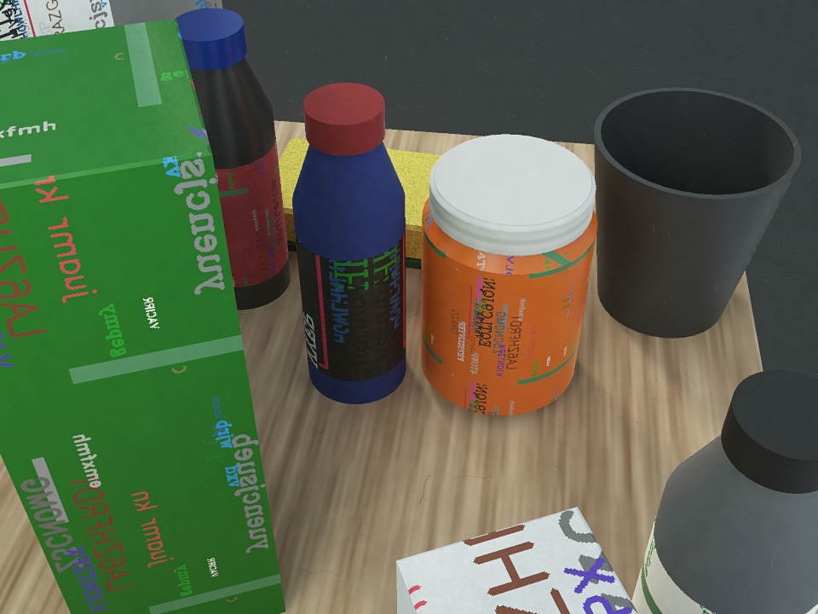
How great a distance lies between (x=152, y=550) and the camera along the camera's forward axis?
316 millimetres

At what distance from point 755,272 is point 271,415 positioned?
4.978ft

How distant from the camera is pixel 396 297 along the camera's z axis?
1.340 ft

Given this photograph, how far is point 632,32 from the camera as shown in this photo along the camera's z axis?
246.6cm

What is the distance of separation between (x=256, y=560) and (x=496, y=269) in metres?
0.137

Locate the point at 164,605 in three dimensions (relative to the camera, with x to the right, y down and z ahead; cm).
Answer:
(-8.4, 10.3, 33.8)

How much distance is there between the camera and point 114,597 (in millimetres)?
326

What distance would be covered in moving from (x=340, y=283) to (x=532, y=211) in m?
0.082

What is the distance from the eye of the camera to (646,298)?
1.487ft

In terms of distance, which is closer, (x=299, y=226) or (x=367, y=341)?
(x=299, y=226)

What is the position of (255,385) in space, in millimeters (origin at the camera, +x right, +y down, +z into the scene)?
(-70, 36, 447)

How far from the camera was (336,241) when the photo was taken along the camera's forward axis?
376 millimetres

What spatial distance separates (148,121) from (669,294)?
0.280 meters

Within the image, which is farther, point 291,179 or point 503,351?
point 291,179

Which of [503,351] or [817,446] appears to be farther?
[503,351]

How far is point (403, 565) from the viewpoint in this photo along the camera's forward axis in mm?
169

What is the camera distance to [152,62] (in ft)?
0.845
